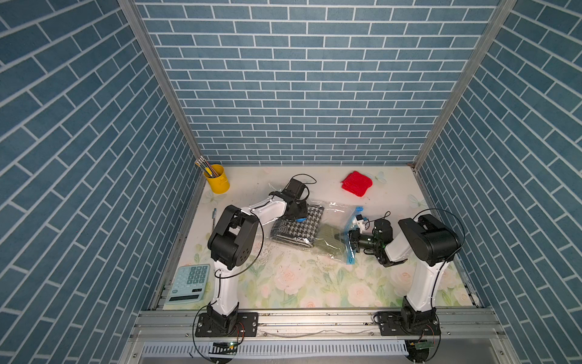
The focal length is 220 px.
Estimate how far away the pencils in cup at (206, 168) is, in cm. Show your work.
Physical span ~ 10.9 cm
Endpoints: (198, 159), (215, 177)
Span in the image = sqrt((215 - 198)**2 + (177 - 159)**2) = 25 px
Depth = focal length * physical span / span in the image = 220 * 10.9 / 25 = 95.9 cm
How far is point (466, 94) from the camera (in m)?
0.909
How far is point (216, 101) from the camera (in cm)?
97.4
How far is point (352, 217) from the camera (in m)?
0.942
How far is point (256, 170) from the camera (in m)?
1.216
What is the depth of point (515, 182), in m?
0.694
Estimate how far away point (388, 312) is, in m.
0.771
